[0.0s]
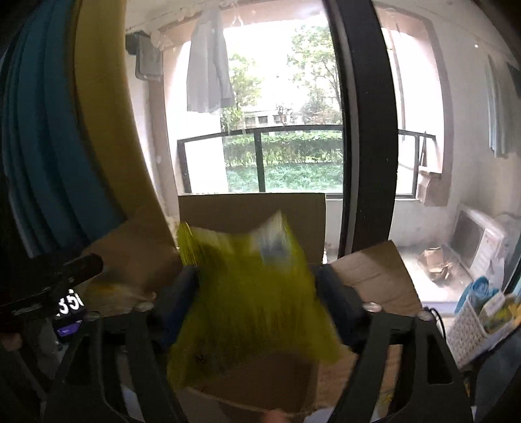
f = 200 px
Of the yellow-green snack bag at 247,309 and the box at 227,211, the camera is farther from the box.
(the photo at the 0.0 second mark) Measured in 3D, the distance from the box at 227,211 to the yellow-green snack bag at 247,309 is 240 mm.
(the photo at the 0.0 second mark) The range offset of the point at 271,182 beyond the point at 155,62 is 784 mm.
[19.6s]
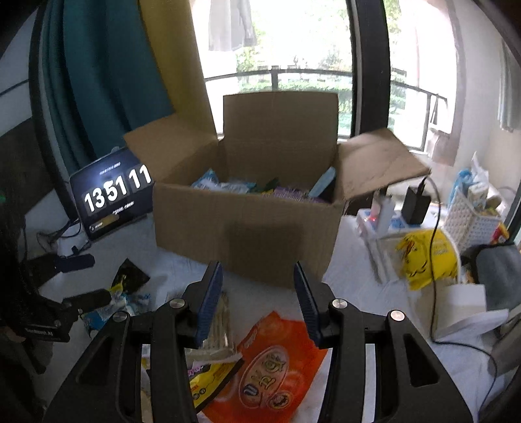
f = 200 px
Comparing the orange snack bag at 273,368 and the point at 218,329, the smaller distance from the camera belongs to the orange snack bag at 273,368.
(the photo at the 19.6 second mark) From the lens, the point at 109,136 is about 375 mm away.
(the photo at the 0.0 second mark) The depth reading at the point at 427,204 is 1375 mm.
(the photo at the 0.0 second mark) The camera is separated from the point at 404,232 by 1598 mm.
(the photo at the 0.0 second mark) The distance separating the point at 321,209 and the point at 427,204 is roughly 1846 mm.
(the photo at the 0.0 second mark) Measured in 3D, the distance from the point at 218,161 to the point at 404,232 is 1944 mm.
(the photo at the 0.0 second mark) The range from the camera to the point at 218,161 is 1790 mm.
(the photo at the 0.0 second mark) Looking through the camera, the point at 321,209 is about 297 mm away.
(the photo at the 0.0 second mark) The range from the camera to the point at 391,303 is 161 mm.
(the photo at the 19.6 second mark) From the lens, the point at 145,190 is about 419 mm away.
